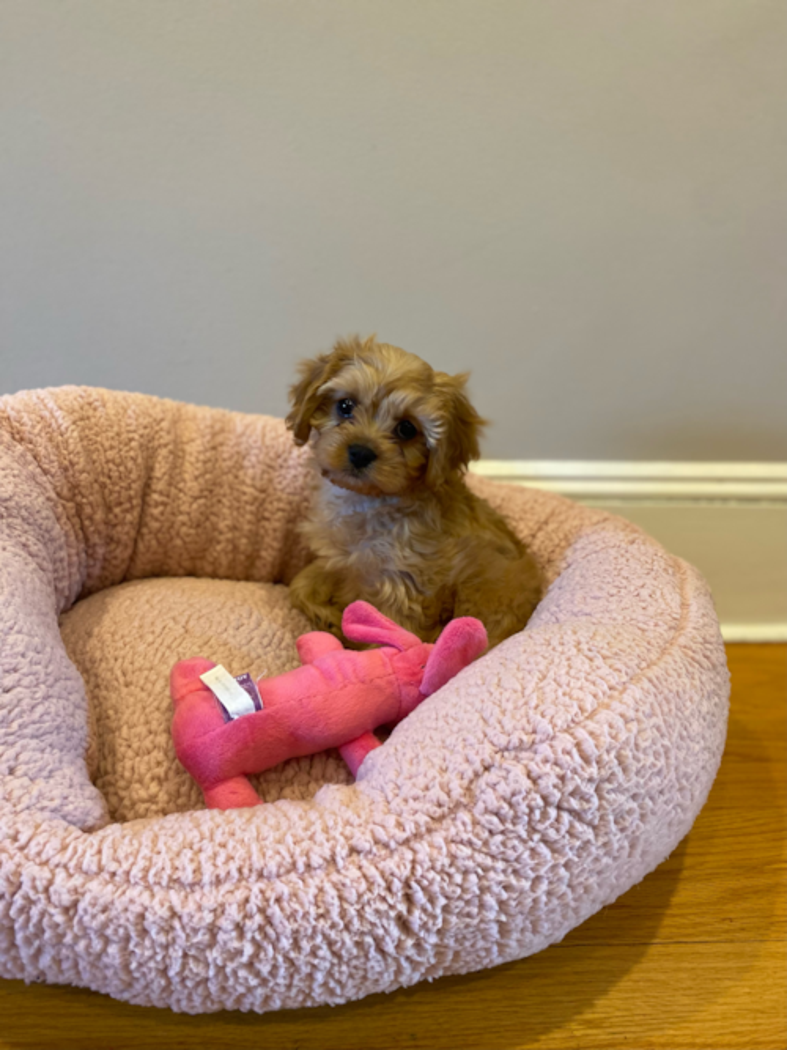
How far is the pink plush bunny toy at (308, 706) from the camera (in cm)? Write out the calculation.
Opposite edges: (175, 750), (487, 645)
True span ≈ 18.1 cm
Span in the image = √((487 - 175)² + (750 - 645)²) = 329 px
Focal length ≈ 840 px
Distance = focal length · true span / span in the image = 840 · 18.1 / 329 = 46.2 cm
